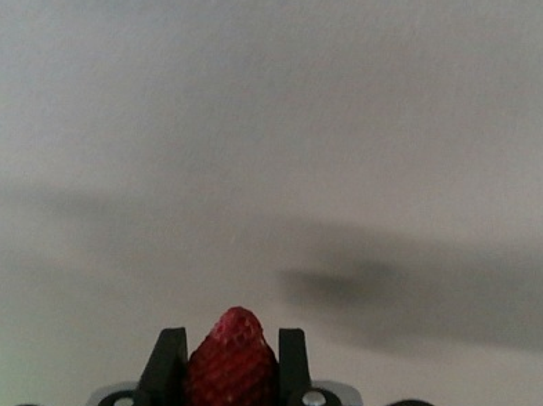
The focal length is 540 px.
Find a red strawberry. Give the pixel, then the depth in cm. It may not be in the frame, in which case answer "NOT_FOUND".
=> (231, 388), 14.0 cm
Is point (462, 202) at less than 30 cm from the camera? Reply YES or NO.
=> YES
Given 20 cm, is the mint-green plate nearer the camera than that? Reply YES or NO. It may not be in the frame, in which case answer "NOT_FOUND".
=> NOT_FOUND
